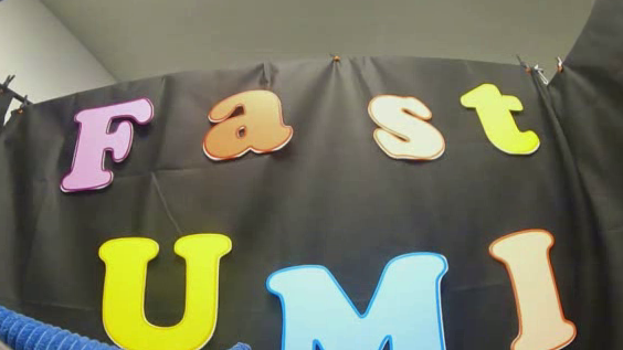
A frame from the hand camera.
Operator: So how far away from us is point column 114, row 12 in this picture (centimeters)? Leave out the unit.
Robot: 201.1
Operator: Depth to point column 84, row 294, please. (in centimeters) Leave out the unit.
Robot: 64.4
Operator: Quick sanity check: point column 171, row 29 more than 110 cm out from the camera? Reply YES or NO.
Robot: YES.
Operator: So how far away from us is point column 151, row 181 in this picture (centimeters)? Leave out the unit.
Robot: 82.3
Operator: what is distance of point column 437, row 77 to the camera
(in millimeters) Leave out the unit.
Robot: 1000
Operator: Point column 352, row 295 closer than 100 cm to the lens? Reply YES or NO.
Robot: YES.
